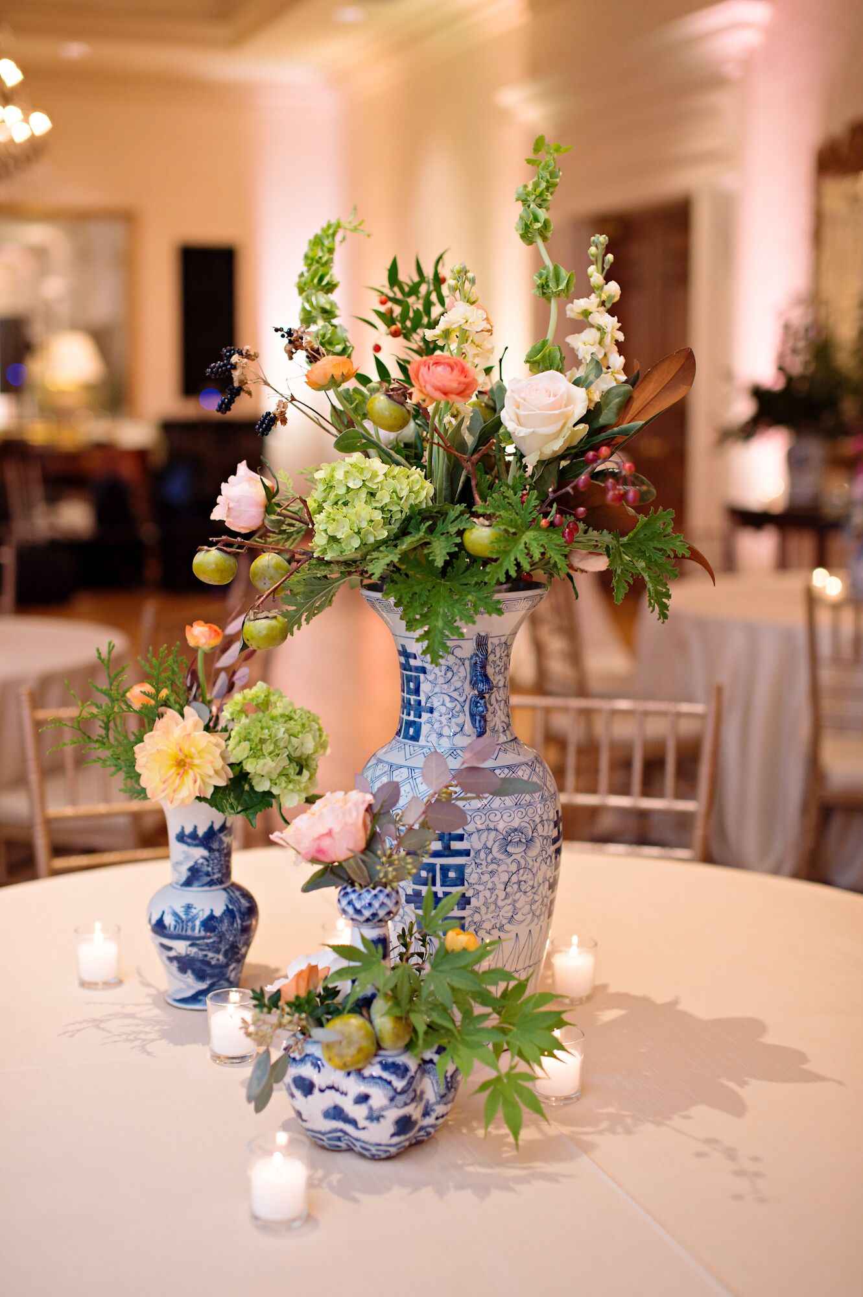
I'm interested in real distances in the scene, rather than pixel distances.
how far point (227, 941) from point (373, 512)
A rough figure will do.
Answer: 0.5 meters
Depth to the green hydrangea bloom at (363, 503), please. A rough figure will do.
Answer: 2.0 meters
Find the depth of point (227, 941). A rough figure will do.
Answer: 2.2 meters
